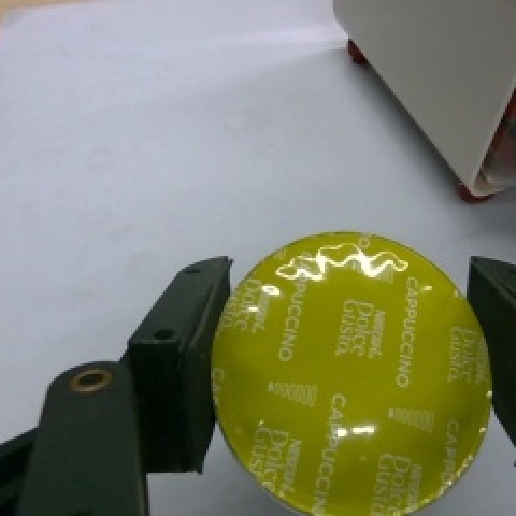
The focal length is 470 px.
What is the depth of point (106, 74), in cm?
26.2
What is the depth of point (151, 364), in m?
0.07
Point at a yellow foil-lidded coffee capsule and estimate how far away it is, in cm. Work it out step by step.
Location: (351, 360)
Opposite edges: (213, 373), (489, 373)
Size in the image = 489 - 213 = 276 px
Physical size ≈ 5.1 cm
Depth = focal length · physical size / size in the image = 470 · 5.1 / 276 = 8.7 cm
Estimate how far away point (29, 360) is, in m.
0.15
